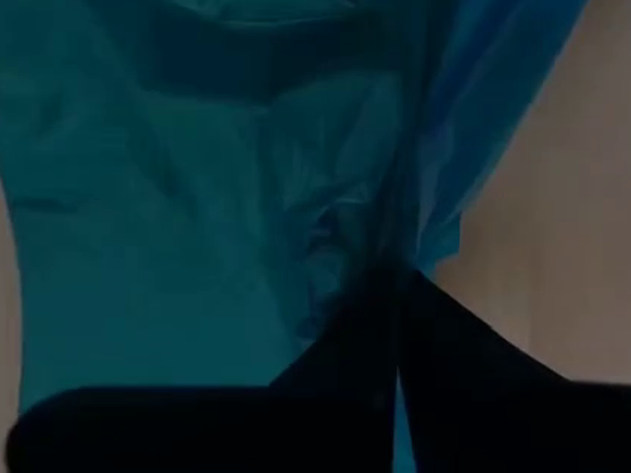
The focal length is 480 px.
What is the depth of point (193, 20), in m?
0.151
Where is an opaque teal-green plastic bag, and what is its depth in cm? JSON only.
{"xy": [212, 63], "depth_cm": 15.5}
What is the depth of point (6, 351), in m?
0.170
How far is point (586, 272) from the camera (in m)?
0.153
